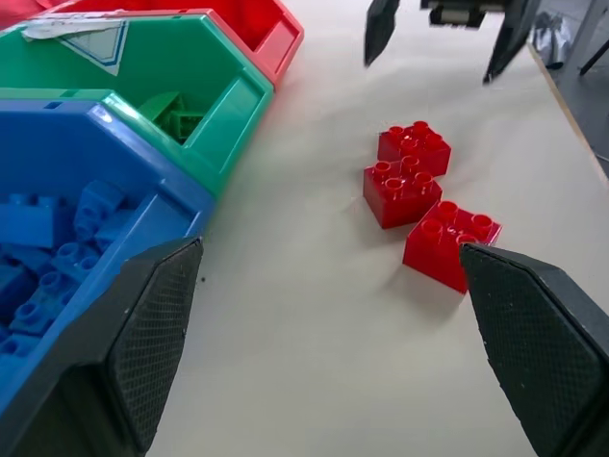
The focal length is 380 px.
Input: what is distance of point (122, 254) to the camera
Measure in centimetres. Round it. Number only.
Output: 14
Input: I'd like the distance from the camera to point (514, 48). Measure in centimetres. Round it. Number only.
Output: 24
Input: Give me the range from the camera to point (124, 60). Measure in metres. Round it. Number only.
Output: 0.26
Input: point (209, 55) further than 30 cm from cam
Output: no
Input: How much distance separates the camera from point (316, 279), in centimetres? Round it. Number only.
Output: 20
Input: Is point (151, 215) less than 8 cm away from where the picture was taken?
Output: no
